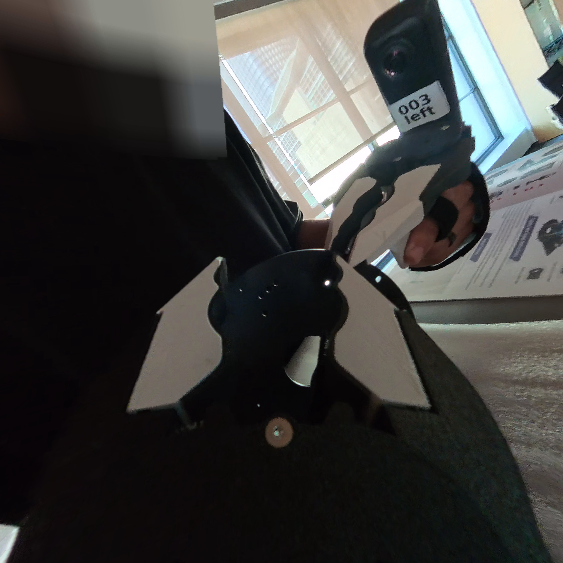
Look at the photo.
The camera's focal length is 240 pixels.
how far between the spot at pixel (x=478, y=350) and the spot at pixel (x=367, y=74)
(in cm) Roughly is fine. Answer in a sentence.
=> Going straight from the spot at pixel (x=478, y=350) to the spot at pixel (x=367, y=74) covers 344 cm.
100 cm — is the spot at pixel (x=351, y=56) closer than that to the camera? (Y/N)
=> N
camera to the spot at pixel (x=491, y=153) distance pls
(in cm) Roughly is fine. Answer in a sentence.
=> Looking through the camera, the spot at pixel (x=491, y=153) is about 337 cm away.
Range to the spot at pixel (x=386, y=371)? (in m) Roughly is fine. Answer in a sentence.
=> The distance from the camera to the spot at pixel (x=386, y=371) is 0.07 m.
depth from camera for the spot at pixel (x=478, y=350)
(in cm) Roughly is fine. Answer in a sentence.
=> The z-distance from the camera to the spot at pixel (x=478, y=350) is 19 cm.
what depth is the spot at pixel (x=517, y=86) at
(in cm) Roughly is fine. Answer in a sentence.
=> The spot at pixel (x=517, y=86) is at a depth of 318 cm.
